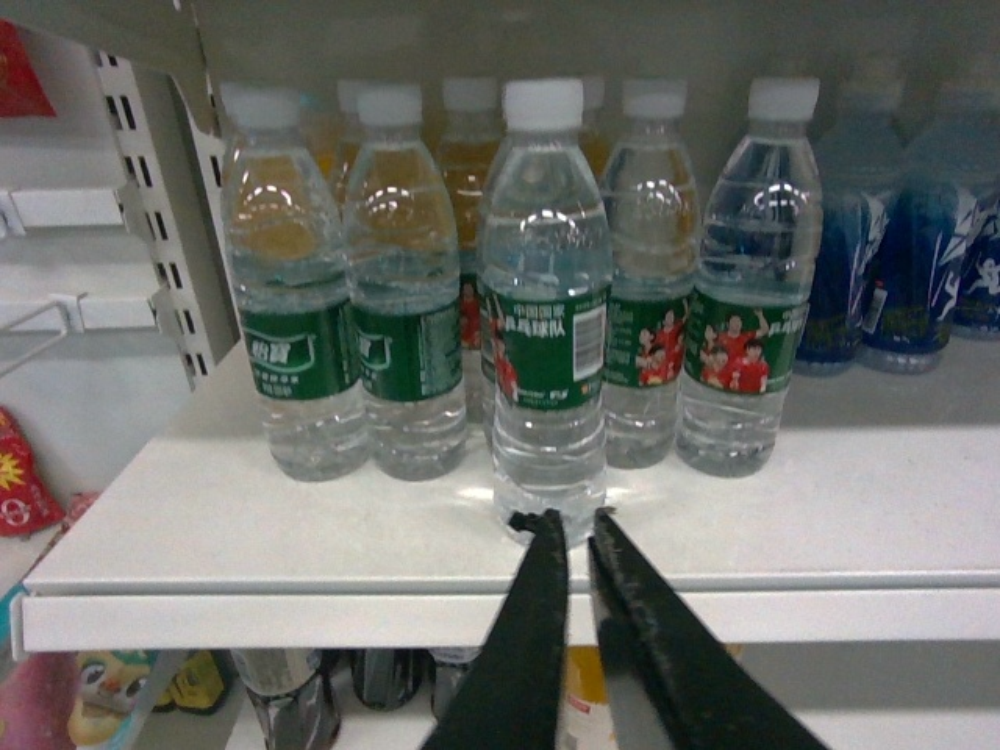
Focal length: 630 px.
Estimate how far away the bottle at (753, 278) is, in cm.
34.6
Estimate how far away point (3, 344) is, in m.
0.619
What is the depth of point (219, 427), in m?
0.446
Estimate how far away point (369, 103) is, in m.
0.302
